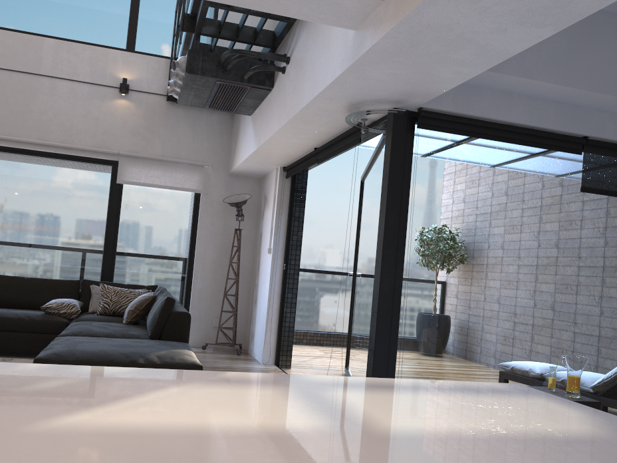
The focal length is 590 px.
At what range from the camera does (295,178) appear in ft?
20.3

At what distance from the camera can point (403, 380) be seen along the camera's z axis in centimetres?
162

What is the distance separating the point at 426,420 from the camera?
3.85 ft

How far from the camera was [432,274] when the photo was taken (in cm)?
378

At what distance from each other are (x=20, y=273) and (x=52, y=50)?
2488 millimetres

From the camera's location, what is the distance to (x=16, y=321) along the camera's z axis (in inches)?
204

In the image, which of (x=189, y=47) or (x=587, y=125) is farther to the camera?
(x=189, y=47)

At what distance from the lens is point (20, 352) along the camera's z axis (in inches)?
204

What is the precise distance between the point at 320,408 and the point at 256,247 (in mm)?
5779

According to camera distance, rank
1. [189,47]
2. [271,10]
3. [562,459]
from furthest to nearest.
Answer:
[189,47] → [271,10] → [562,459]

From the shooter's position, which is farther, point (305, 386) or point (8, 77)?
point (8, 77)

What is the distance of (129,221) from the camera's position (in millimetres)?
6735

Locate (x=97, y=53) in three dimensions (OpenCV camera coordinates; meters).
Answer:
(-2.38, -2.00, 6.64)

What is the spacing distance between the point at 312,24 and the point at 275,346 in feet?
11.1

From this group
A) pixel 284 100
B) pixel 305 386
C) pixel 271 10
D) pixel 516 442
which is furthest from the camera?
pixel 284 100

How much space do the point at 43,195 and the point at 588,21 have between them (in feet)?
18.1

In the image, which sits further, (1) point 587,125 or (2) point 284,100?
(2) point 284,100

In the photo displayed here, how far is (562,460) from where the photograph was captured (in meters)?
0.98

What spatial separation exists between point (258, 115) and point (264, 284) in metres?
1.83

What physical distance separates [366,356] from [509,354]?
989 millimetres

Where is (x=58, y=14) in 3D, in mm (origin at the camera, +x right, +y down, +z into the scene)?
(-2804, -2423, 6601)

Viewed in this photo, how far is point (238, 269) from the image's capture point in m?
6.67

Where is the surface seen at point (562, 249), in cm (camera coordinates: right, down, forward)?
(174, 12, 407)
